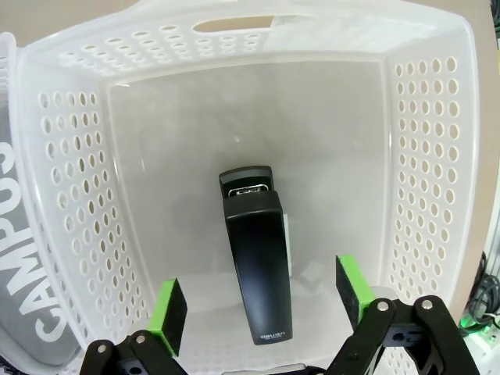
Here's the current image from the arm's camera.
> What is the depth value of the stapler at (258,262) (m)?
It's roughly 0.138 m from the lens.
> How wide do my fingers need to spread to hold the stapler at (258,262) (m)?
0.027 m, roughly.
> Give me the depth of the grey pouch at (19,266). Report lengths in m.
I'd estimate 0.144 m.
